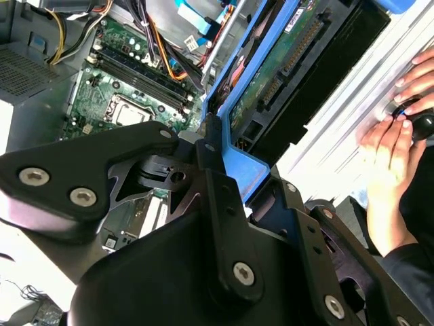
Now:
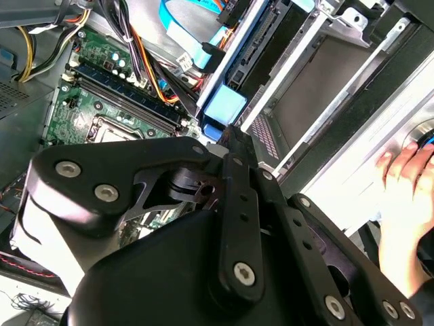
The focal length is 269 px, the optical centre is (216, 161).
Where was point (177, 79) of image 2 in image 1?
[185, 58]
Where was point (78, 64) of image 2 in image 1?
[101, 47]
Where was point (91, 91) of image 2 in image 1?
[110, 72]
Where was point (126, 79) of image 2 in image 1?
[141, 60]
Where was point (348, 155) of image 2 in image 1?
[334, 128]
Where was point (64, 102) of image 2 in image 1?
[87, 82]
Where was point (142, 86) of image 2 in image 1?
[155, 66]
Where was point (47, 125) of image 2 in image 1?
[71, 104]
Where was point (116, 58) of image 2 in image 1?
[132, 43]
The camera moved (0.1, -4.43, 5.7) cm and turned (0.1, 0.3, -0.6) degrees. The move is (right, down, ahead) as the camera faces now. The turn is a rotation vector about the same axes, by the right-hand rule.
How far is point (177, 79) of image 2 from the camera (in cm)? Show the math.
In image 1: (185, 58)
Lens distortion: small
Without the rotation = (185, 58) rotated by (-0.1, -0.3, 0.6) degrees = (185, 58)
Disparity in y = 58 - 79 = -21 px
Pixels from centre = 58 - 161 = -103 px
Depth = (focal length * move down - pixels from centre * move ahead) / disparity = (269 * (-4.43) - (-103) * 5.7) / (-21) = (-1191.67 - (-587.1)) / (-21) = -604.57 / (-21) = 28.8 cm
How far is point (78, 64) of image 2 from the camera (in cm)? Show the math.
In image 1: (101, 47)
Lens distortion: small
Without the rotation = (101, 47) rotated by (-0.1, -0.3, 0.6) degrees = (101, 46)
Disparity in x = 101 - 78 = 23 px
Pixels from centre = 101 - 216 = -115 px
Depth = (focal length * move right - pixels from centre * move ahead) / disparity = (269 * 0.1 - (-115) * 5.7) / 23 = (26.9 - (-655.5)) / 23 = 682.4 / 23 = 29.7 cm
